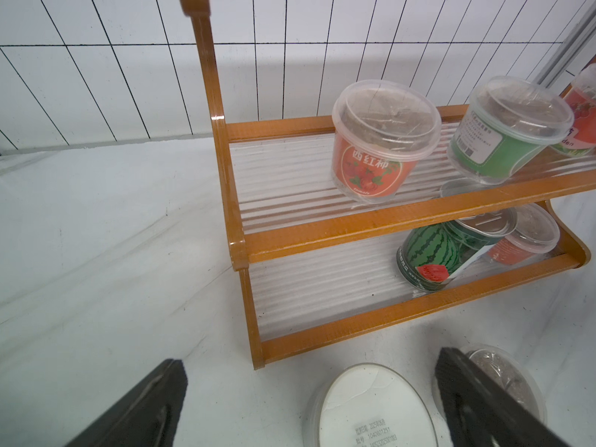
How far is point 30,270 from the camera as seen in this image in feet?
0.992

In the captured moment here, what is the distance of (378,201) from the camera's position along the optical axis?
8.25 inches

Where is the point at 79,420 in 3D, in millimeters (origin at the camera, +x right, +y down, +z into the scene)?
(-203, 171, 230)

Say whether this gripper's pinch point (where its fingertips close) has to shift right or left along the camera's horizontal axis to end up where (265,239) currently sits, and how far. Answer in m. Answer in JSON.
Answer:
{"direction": "left", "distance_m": 0.022}

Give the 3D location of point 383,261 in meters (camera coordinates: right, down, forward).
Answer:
(0.120, 0.050, 0.355)

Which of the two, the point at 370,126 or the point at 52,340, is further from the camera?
the point at 52,340

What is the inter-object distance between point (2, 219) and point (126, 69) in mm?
258

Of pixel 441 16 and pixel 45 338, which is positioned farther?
pixel 441 16

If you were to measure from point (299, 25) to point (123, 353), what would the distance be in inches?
18.94

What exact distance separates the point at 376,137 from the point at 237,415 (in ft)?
0.880

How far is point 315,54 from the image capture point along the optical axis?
44.1 cm

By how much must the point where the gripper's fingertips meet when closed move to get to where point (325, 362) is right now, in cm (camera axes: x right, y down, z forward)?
(3.1, 9.4, 18.4)

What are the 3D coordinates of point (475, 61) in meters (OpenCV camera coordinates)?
(0.386, -0.331, 0.552)

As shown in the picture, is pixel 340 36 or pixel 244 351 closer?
pixel 244 351

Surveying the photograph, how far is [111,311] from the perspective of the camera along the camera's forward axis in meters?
0.286

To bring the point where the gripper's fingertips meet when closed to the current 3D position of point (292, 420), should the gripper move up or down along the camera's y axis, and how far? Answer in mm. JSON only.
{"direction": "down", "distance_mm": 132}

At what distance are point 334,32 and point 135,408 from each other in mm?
509

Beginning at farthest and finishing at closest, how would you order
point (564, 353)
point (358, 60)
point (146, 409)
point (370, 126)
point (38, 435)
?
point (358, 60) > point (564, 353) > point (38, 435) > point (370, 126) > point (146, 409)

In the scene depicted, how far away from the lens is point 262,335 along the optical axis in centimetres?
28.6

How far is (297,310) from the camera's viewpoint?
0.305m

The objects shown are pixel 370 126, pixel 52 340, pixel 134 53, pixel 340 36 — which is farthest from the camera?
pixel 340 36

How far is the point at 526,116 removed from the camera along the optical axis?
198 millimetres

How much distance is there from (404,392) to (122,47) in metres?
0.514

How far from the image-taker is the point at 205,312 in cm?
29.7

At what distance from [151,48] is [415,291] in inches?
19.52

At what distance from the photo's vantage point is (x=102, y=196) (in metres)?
0.373

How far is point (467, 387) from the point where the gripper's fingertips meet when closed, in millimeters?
55
